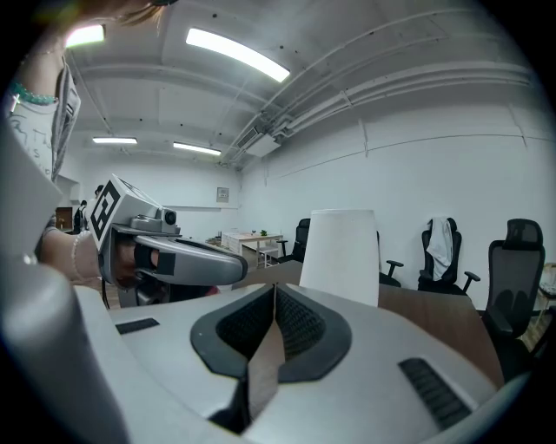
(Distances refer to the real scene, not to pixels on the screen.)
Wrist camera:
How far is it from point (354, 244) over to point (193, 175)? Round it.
17 feet

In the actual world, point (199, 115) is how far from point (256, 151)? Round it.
5 feet

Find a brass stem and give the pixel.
I'd need a view that shows the brass stem, and this one doesn't.

